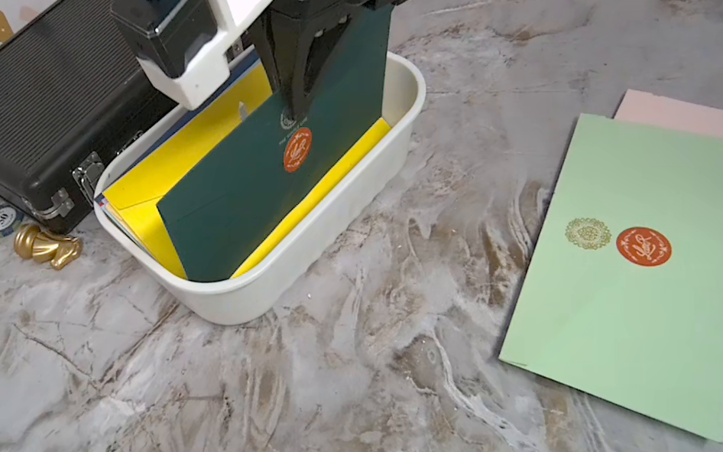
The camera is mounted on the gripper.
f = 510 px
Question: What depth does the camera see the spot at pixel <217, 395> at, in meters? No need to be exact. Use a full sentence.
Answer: Relative to the camera, the spot at pixel <217, 395> sits at a depth of 0.32m.

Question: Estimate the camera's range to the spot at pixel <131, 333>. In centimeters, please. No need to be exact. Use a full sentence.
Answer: The spot at pixel <131, 333> is at a depth of 35cm.

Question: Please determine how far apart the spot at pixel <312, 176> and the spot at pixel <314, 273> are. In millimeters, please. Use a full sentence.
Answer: The spot at pixel <314, 273> lies at a distance from the spot at pixel <312, 176> of about 66mm.

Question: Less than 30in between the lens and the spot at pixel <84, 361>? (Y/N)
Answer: Y.

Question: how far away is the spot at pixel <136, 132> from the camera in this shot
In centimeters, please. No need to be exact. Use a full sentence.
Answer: The depth of the spot at pixel <136, 132> is 43cm.

